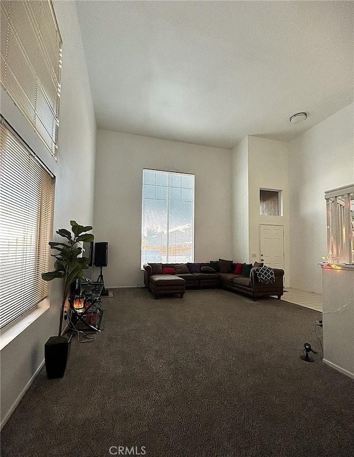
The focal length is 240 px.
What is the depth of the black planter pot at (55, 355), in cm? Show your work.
Endpoints: (57, 336), (57, 378)
Physical size ≈ 38.3 cm
Apparent size = 378 − 336 = 42 px
Distance = focal length × physical size / apparent size = 240 × 38.3 / 42 = 218.9 cm
